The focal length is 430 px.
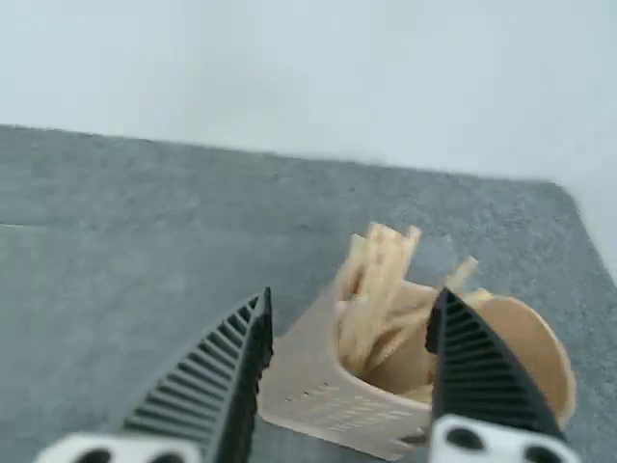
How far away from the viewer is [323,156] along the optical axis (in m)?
0.523

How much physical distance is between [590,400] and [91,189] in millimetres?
580

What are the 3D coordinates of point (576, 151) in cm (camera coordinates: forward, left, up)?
(63.1, -38.9, 11.6)

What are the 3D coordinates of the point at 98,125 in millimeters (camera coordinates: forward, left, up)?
(418, 199, 102)

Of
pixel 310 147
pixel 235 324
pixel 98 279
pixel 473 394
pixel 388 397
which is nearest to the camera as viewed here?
pixel 473 394

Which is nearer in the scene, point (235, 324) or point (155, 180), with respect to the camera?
point (235, 324)

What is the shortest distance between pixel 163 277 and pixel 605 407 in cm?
51.2

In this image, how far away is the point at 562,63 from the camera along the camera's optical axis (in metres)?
0.468

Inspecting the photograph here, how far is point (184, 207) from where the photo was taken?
428 millimetres

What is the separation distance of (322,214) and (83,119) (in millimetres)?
255

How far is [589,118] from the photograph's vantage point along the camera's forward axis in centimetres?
56.6

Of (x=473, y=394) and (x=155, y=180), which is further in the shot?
(x=155, y=180)

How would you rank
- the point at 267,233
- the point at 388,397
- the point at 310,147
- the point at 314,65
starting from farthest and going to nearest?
the point at 310,147 > the point at 267,233 > the point at 314,65 > the point at 388,397

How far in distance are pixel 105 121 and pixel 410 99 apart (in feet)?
1.013

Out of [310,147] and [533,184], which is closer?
[310,147]

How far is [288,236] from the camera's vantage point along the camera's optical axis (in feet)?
1.501

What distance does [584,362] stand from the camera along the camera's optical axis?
52.4 cm

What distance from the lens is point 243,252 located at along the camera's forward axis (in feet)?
1.403

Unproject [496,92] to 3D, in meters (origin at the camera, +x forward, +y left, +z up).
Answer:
(0.486, -0.211, 0.156)

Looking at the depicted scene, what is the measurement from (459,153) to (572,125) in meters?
0.152

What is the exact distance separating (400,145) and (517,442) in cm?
48.7

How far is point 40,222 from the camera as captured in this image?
0.370 metres

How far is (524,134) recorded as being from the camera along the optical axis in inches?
22.38
